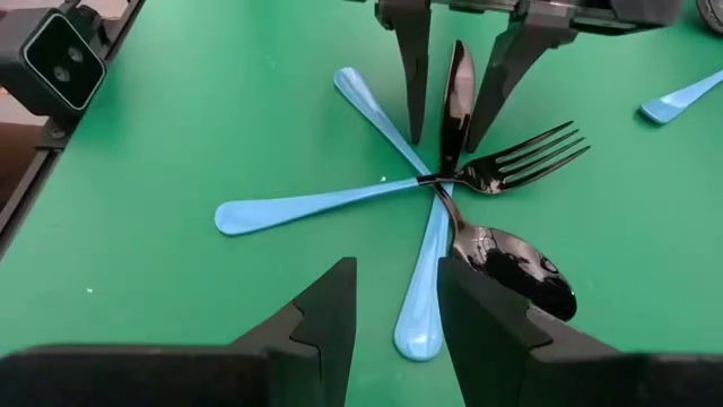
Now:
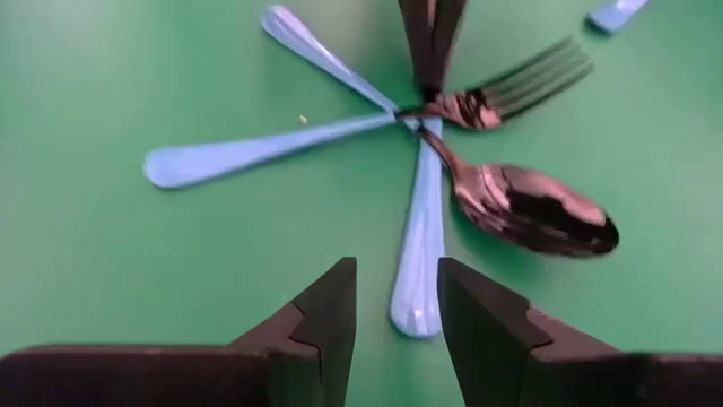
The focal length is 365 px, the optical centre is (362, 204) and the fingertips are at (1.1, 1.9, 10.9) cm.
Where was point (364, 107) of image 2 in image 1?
[407, 168]
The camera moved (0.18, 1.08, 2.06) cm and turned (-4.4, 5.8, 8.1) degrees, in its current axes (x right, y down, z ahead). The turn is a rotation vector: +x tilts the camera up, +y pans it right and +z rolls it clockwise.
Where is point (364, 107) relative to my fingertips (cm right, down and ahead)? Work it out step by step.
Match in image 1: (407, 168)
Lens distortion: small
With the camera's turn undone = (407, 168) rotated by (4.4, -5.8, -8.1) degrees = (363, 136)
Shift in y = 136 - 107 = 29 px
Pixels from centre = 136 - 204 = -68 px
Depth = (focal length * move down - pixels from centre * move ahead) / shift = (365 * 1.08 - (-68) * 2.06) / 29 = (394.2 - (-140.08)) / 29 = 534.28 / 29 = 18.4 cm
Right of the camera = (x - centre x) * depth / focal length = (364 - 362) * 18.4 / 365 = 0.1 cm
Down from the camera = (y - centre y) * depth / focal length = (107 - 204) * 18.4 / 365 = -4.9 cm
From the fingertips = (right, down, depth) - fingertips = (0.1, -4.9, 18.4) - (1.1, 1.9, 10.9) = (-1.0, -6.8, 7.5) cm
Between the fingers? no
